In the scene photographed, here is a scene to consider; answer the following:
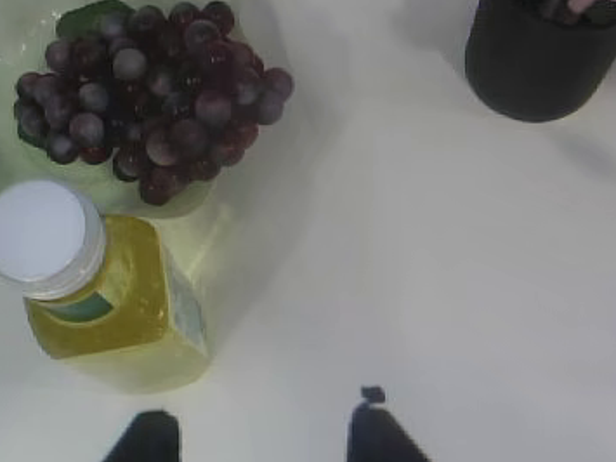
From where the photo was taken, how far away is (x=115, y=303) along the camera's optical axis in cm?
33.6

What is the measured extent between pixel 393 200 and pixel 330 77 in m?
0.090

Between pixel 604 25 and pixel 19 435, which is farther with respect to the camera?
pixel 19 435

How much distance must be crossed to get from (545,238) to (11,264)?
1.018 feet

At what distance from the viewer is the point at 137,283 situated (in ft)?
1.134

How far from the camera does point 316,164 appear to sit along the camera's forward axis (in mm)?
512

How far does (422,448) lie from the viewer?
1.491 ft

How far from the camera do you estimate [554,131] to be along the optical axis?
20.11 inches

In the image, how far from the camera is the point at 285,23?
1.788ft

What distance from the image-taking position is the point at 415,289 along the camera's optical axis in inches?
19.02

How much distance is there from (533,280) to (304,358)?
0.133 m

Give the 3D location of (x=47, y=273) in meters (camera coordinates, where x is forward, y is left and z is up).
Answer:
(0.286, 0.089, -0.015)

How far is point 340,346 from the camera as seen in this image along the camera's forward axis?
1.558 feet

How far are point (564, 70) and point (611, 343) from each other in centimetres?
14.6

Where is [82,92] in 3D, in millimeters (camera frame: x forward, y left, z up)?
(459, 123, 75)

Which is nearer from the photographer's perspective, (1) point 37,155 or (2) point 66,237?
(2) point 66,237

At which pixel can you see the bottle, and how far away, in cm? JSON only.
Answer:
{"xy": [98, 292], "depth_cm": 31.9}

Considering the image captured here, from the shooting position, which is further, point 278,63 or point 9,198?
point 278,63

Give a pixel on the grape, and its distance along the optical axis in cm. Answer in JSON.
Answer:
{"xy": [150, 91], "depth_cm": 45.8}
